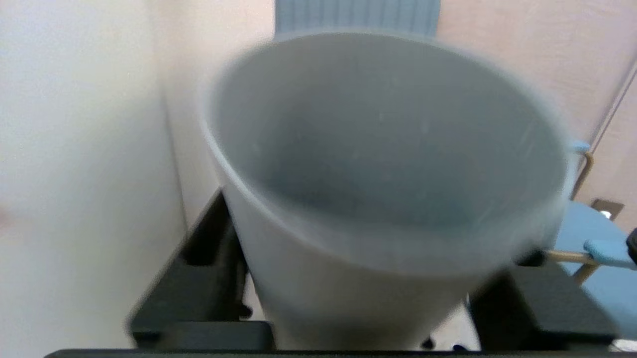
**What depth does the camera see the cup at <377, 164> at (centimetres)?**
Looks like 11.0cm.

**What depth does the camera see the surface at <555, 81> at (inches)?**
It's 37.3in away.

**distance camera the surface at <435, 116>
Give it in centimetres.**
It's 9.3cm away.

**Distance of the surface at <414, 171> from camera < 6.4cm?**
Nope

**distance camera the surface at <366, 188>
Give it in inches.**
4.6in or so.

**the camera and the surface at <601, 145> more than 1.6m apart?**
Nope

